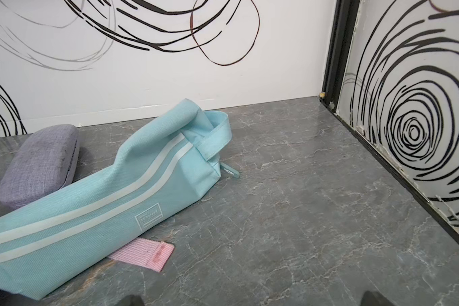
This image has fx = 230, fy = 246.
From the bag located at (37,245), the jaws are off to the right as seen in the photo.
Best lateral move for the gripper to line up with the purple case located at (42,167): left.
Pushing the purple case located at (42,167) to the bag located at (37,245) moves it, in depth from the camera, closer
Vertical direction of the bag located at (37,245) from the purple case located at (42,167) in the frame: down
